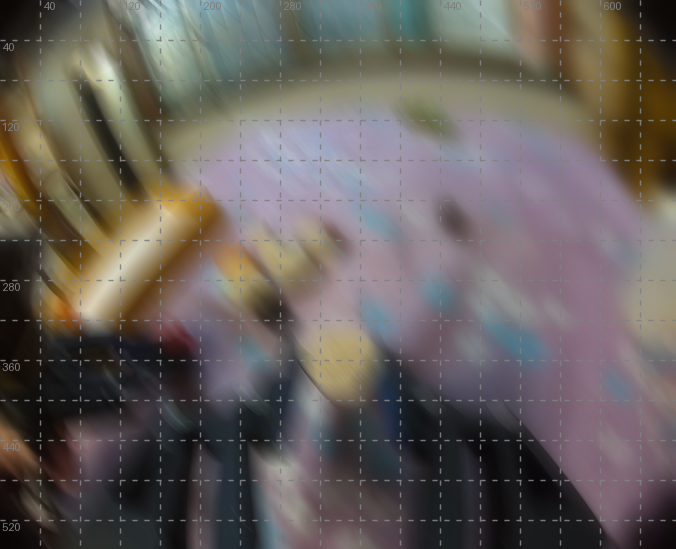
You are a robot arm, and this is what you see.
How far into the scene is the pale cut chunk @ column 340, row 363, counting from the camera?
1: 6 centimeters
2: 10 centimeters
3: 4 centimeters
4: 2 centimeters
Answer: 2: 10 centimeters
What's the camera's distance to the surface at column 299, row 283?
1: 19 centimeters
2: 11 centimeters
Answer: 1: 19 centimeters
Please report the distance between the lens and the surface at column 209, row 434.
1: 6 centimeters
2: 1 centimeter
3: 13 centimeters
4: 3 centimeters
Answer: 1: 6 centimeters
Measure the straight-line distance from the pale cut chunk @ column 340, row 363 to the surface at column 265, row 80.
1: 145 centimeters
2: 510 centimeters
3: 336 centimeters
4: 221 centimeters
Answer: 1: 145 centimeters
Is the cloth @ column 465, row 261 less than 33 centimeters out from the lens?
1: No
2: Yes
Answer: 2: Yes
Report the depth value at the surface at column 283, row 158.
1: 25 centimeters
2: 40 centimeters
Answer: 2: 40 centimeters
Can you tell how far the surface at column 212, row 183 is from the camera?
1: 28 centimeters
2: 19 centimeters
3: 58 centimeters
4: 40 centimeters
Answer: 4: 40 centimeters
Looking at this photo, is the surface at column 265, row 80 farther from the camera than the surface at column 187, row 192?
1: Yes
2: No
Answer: 1: Yes
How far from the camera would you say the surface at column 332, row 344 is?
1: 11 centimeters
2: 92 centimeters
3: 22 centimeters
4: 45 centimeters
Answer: 1: 11 centimeters
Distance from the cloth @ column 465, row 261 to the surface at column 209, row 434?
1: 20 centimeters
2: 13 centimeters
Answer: 1: 20 centimeters
